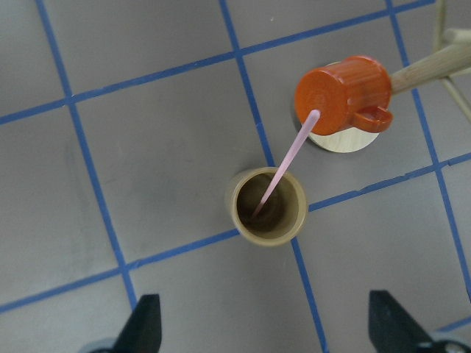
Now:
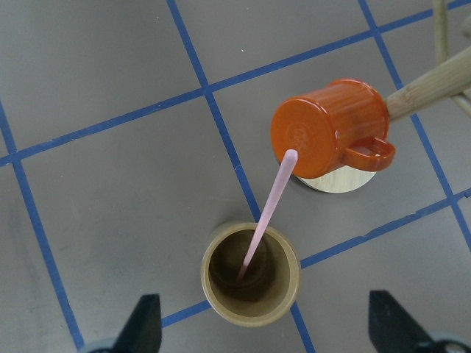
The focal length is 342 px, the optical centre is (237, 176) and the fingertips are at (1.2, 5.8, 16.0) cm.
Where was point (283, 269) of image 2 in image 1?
[292, 208]
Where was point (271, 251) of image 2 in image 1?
[281, 196]
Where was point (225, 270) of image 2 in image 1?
[243, 208]
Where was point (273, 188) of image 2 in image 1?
[297, 139]
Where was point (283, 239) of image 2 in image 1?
[297, 182]
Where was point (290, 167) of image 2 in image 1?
[312, 123]
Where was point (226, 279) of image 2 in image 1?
[243, 215]
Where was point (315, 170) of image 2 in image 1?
[328, 129]
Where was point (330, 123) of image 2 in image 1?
[344, 92]
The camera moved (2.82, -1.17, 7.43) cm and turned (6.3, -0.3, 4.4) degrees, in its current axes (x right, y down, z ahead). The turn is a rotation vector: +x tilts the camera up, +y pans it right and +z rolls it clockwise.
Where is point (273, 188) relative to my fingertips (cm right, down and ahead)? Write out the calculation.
Same point in image 1: (297, 139)
Lens distortion: small
Without the rotation = (297, 139) rotated by (-6.3, 0.3, -4.4) degrees = (297, 172)
Shift in x = 297 - 273 = 24 px
Pixels from centre = 297 - 237 = 60 px
Depth = (focal length * move right - pixels from centre * move ahead) / shift = (342 * 2.82 - 60 * 7.43) / 24 = (964.44 - 445.8) / 24 = 518.64 / 24 = 21.6 cm
Right of the camera = (x - centre x) * depth / focal length = (273 - 237) * 21.6 / 342 = 2.3 cm
Down from the camera = (y - centre y) * depth / focal length = (188 - 176) * 21.6 / 342 = 0.8 cm
Offset = (right, down, depth) - fingertips = (2.3, 0.8, 21.6) - (1.2, 5.8, 16.0) = (1.1, -5.0, 5.6) cm
Between the fingers? no
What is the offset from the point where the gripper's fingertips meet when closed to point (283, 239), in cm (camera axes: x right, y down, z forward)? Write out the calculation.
Same point in image 1: (297, 182)
Lens distortion: small
Without the rotation = (297, 182) rotated by (-6.3, 0.3, -4.4) degrees = (301, 215)
Shift in y = 215 - 239 = -24 px
Pixels from centre = 215 - 176 = 39 px
Depth = (focal length * move down - pixels from centre * move ahead) / shift = (342 * (-1.17) - 39 * 7.43) / (-24) = (-400.14 - 289.77) / (-24) = -689.91 / (-24) = 28.7 cm
Right of the camera = (x - centre x) * depth / focal length = (283 - 237) * 28.7 / 342 = 3.9 cm
Down from the camera = (y - centre y) * depth / focal length = (239 - 176) * 28.7 / 342 = 5.3 cm
Offset = (right, down, depth) - fingertips = (3.9, 5.3, 28.7) - (1.2, 5.8, 16.0) = (2.7, -0.5, 12.7) cm
Between the fingers? no
